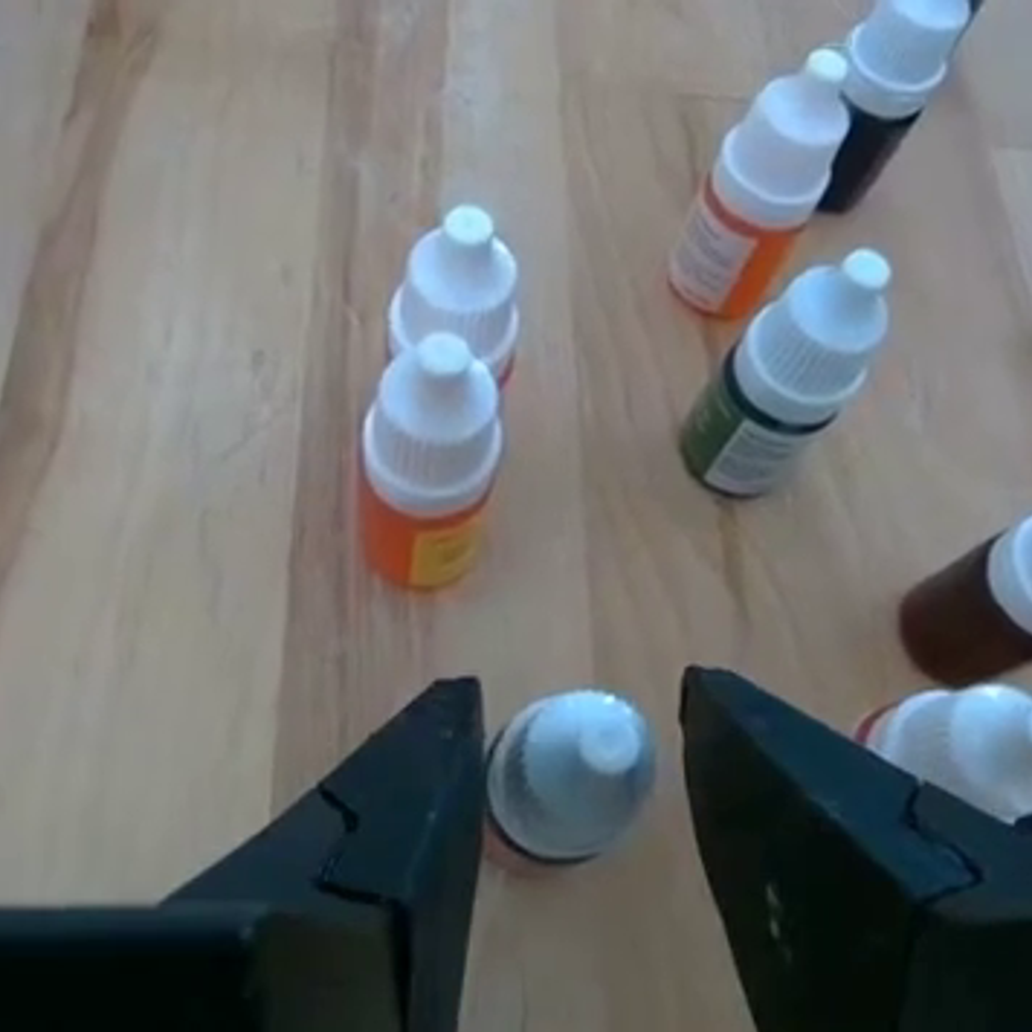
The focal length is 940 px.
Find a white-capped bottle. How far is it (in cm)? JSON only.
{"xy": [755, 204], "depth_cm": 15.1}
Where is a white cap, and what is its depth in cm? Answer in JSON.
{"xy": [459, 288], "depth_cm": 11.8}
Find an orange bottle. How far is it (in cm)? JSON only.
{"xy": [433, 418], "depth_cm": 11.1}
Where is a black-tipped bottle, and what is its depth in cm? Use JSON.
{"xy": [903, 42], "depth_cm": 15.7}
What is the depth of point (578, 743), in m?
0.098
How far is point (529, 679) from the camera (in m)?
0.145
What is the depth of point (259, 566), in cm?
14.6
